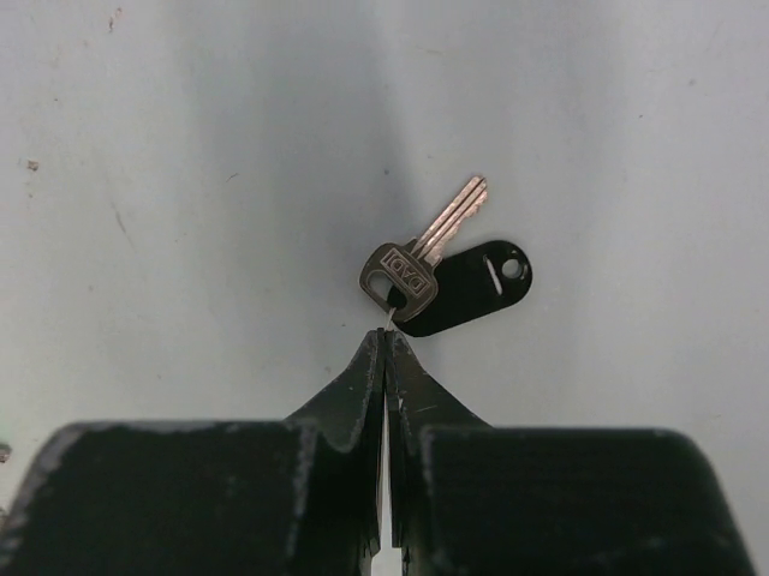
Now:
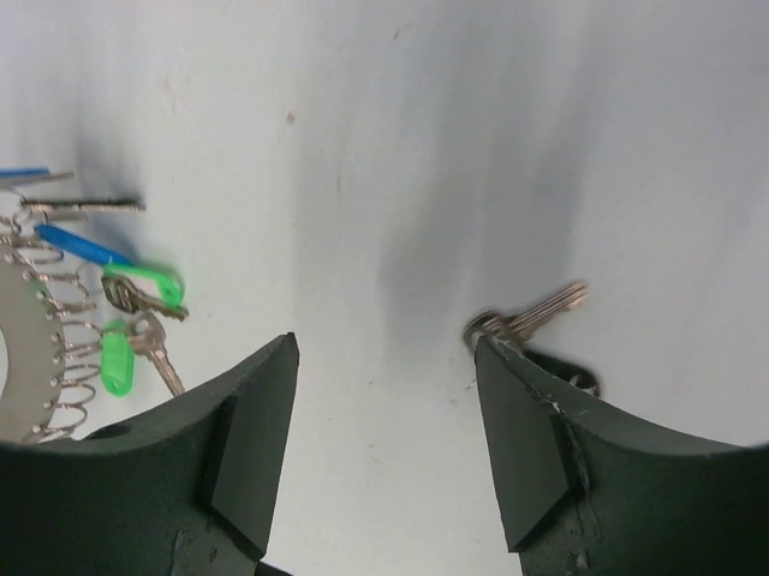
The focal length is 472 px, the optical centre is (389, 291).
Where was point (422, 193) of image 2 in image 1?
[218, 196]
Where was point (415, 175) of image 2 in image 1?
[201, 179]
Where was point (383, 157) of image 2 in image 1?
[159, 173]
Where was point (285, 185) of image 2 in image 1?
[63, 250]
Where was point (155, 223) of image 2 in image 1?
out of view
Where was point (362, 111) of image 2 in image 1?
[113, 130]
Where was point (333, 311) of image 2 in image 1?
[179, 373]
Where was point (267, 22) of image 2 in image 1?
out of view
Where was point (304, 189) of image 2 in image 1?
[87, 245]
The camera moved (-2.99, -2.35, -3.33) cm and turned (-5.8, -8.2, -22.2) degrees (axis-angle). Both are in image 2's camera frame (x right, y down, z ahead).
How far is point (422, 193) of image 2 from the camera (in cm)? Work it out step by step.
In image 1: (218, 196)
Lens distortion: small
Corrected for the turn = (218, 196) rotated by (5.8, 8.2, 22.2) degrees = (342, 105)
Disparity in y = 105 − 193 = -88 px
Pixels from centre = 105 − 291 = -186 px
Depth = (focal length × move down − pixels from centre × move ahead) ÷ disparity = (472 × (-2.35) − (-186) × (-3.33)) ÷ (-88) = (-1109.2 − 619.38) ÷ (-88) = -1728.58 ÷ (-88) = 19.6 cm
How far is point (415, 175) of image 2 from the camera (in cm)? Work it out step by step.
In image 1: (201, 179)
Lens distortion: small
Corrected for the turn = (201, 179) rotated by (5.8, 8.2, 22.2) degrees = (333, 83)
Disparity in y = 83 − 175 = -92 px
Pixels from centre = 83 − 291 = -208 px
Depth = (focal length × move down − pixels from centre × move ahead) ÷ disparity = (472 × (-2.35) − (-208) × (-3.33)) ÷ (-92) = (-1109.2 − 692.64) ÷ (-92) = -1801.84 ÷ (-92) = 19.6 cm
